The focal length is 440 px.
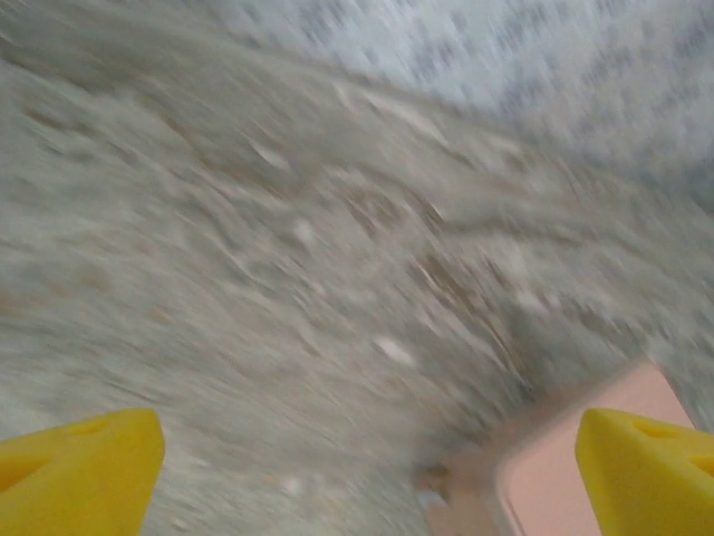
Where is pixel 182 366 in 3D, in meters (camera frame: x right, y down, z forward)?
(-0.102, 0.058, 0.257)

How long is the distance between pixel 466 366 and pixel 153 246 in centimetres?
24.6

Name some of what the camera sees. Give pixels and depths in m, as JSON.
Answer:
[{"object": "padlock", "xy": [431, 498], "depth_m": 0.275}]

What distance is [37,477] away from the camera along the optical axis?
0.06 metres

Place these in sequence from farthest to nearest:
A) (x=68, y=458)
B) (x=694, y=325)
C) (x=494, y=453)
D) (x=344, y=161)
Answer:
(x=694, y=325) > (x=344, y=161) > (x=494, y=453) > (x=68, y=458)

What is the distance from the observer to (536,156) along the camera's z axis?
0.51 metres

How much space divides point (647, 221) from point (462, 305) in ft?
1.17

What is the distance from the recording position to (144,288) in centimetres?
26.6

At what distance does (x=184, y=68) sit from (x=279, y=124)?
0.277 feet

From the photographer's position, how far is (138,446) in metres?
0.09

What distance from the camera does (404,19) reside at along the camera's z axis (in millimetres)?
378

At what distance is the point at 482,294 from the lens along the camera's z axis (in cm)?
38.5

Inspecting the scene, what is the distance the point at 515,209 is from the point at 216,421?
35.3 cm

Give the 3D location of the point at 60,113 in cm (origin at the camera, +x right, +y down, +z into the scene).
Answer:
(-19.5, -10.2, 28.7)

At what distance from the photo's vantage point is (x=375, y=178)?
0.39 metres

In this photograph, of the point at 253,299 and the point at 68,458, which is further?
the point at 253,299

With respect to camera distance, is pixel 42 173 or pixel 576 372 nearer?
pixel 42 173

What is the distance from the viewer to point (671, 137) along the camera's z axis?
519 mm
